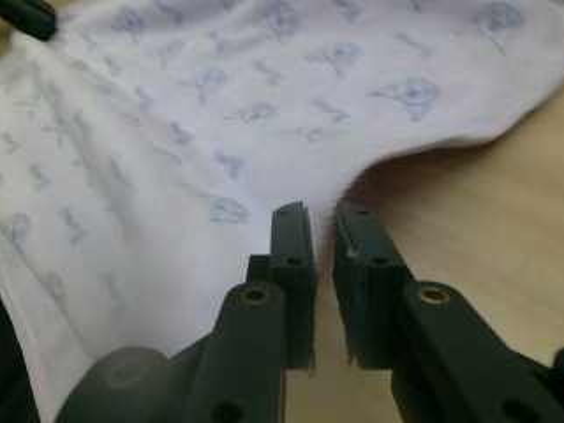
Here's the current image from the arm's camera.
Question: What depth does the camera see the spot at x=445, y=101 at (cm)?
Answer: 18.0 cm.

Question: Now find how far the spot at x=437, y=20 is from the spot at x=445, y=101. (in cm)
Answer: 5.6 cm.

Question: Compute the depth of the spot at x=455, y=258 in camera coordinates. (in cm)
Answer: 15.4 cm.

Question: Tell me the distance from the viewpoint to the spot at x=437, y=20. (in cm)
Answer: 20.3 cm.

Question: Tell me how far into the scene the spot at x=67, y=18 sits, measured from the camera. (in cm)
Answer: 33.3 cm.

Question: Compute the depth of the spot at x=430, y=163 in camera coordinates. (in cm)
Answer: 17.7 cm.

Question: the spot at x=319, y=57 vs the spot at x=134, y=385, which is further away
Answer: The spot at x=319, y=57.

